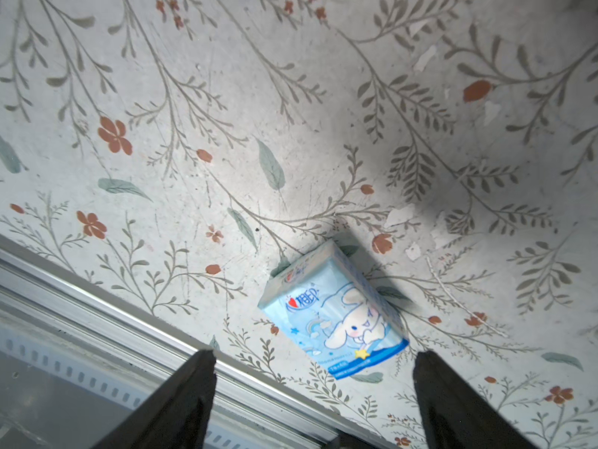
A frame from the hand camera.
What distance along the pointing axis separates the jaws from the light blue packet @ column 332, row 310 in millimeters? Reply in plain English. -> Along the tool axis, the light blue packet @ column 332, row 310 sits beyond the tool tip by 36 millimetres.
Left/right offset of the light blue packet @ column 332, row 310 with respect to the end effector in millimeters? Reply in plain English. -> The side-to-side move that centers the gripper on the light blue packet @ column 332, row 310 is 7 millimetres right.
